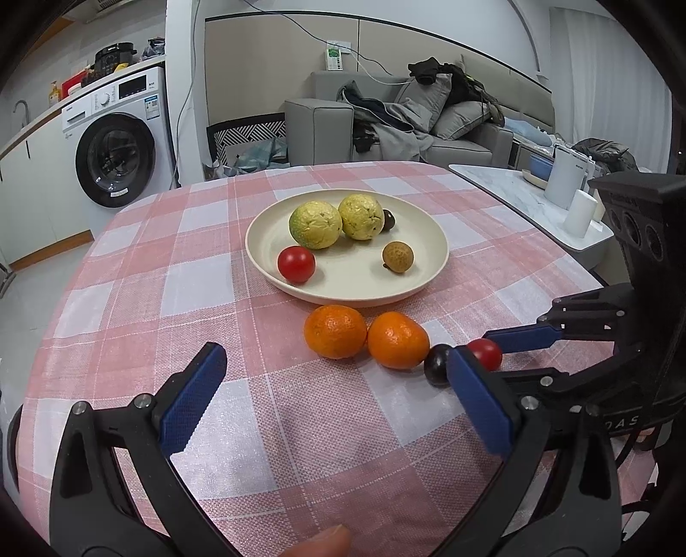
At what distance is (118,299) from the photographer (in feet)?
0.649

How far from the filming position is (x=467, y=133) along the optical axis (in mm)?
1477

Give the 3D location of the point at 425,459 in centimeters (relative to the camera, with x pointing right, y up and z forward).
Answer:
(5.1, -10.8, 11.3)

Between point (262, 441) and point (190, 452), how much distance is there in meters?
0.047

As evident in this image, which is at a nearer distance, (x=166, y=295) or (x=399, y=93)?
(x=166, y=295)

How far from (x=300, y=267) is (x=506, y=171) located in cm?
117.6

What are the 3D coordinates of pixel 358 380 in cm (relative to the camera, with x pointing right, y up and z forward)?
(1.4, -7.1, 15.8)

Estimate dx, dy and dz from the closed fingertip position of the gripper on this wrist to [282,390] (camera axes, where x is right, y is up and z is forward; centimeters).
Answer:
(-3.3, -4.2, 2.0)

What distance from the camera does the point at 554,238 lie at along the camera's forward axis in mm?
502

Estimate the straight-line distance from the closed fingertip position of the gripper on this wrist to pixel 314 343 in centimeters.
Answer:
2.8

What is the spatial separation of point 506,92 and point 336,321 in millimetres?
2933

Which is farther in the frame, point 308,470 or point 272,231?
point 272,231

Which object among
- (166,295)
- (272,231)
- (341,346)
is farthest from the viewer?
(272,231)

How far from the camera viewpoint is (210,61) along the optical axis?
3.691ft

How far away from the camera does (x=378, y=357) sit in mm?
148

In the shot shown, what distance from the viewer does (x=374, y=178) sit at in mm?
445

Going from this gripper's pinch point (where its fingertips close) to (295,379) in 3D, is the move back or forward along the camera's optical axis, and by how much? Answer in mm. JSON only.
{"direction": "forward", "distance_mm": 26}

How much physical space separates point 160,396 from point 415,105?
63.21 inches

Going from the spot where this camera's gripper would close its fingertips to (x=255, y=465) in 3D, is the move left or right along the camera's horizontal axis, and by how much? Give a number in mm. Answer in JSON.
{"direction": "left", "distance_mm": 44}

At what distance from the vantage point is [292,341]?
0.593 ft

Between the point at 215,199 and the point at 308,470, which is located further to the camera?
the point at 215,199

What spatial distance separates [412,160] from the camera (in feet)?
3.822

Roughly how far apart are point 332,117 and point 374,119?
0.242m

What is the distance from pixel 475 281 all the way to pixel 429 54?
7.116 feet

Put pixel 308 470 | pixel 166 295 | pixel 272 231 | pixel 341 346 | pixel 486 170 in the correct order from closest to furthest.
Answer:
pixel 308 470
pixel 341 346
pixel 166 295
pixel 272 231
pixel 486 170

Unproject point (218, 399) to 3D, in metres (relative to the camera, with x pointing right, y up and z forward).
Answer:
(-0.074, -0.083, 0.140)

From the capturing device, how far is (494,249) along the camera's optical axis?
28.0 centimetres
